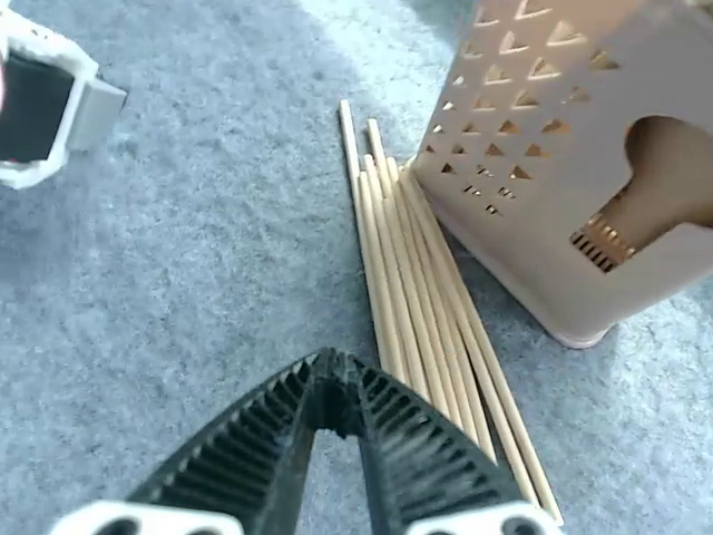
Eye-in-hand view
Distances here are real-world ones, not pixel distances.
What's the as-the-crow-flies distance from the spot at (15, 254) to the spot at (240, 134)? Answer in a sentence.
It comes to 4.9 in.
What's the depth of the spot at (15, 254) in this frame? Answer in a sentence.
The camera is 8.9 in from the spot at (15, 254).
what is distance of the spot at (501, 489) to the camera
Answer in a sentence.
That's 3.2 in.
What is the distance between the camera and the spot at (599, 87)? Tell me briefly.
Depth: 6.9 in.
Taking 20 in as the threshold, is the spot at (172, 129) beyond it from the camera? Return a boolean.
False
